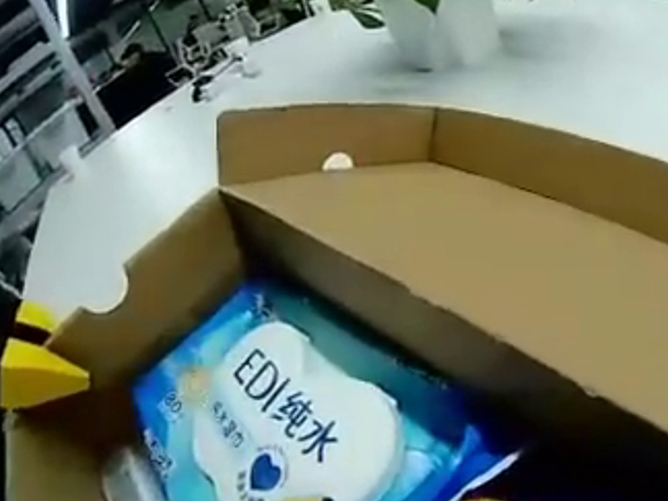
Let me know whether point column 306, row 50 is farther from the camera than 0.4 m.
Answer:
Yes.
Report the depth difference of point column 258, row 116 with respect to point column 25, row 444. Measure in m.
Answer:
Looks like 0.073 m.
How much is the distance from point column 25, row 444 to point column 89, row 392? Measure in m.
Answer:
It comes to 0.051 m.
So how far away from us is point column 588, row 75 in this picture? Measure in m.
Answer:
Roughly 0.368 m from the viewpoint.
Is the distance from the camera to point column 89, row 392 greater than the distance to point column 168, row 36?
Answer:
No.
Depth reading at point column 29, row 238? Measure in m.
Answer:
It's roughly 2.543 m from the lens.
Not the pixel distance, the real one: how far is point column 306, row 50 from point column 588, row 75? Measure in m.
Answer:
0.699 m or so.
